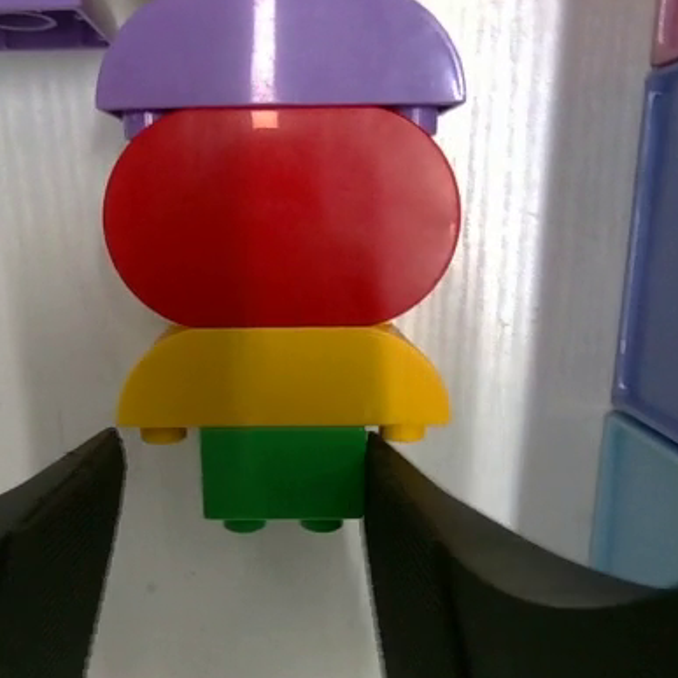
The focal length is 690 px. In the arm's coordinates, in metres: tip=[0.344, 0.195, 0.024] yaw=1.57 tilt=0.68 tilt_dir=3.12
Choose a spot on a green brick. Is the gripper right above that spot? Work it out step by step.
Green brick: pixel (263, 473)
Going straight down, the gripper lands at: (237, 447)
Offset right in the picture ≈ 0.005 m
Offset up in the picture ≈ 0.000 m
Picture right, in the arm's axes = (cos(yaw), sin(yaw)) = (cos(1.57), sin(1.57)) = (0.001, 1.000)
Picture up, in the arm's axes = (-sin(yaw), cos(yaw)) = (-1.000, 0.001)
Move = offset right × picture right + offset up × picture up = 0.005 × (0.001, 1.000) + 0.000 × (-1.000, 0.001) = (0.000, 0.005) m
Goal = tip + move = (0.344, 0.195) + (0.000, 0.005) = (0.344, 0.200) m
Distance to move = √(0.000² + 0.005²) = 0.005 m
Lined up (within 0.02 m)? 0.005 < 0.02, so yes
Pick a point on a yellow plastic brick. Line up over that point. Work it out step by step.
Yellow plastic brick: pixel (202, 377)
Going straight down, the gripper lands at: (237, 447)
Offset right in the picture ≈ -0.007 m
Offset up in the picture ≈ 0.019 m
Picture right, in the arm's axes = (cos(yaw), sin(yaw)) = (cos(1.57), sin(1.57)) = (0.001, 1.000)
Picture up, in the arm's axes = (-sin(yaw), cos(yaw)) = (-1.000, 0.001)
Move = offset right × picture right + offset up × picture up = -0.007 × (0.001, 1.000) + 0.019 × (-1.000, 0.001) = (-0.019, -0.007) m
Goal = tip + move = (0.344, 0.195) + (-0.019, -0.007) = (0.325, 0.188) m
Distance to move = √((-0.019)² + (-0.007)²) = 0.02025 m
Lined up to begin with (within 0.02 m)? 0.02025 ≥ 0.02, so no
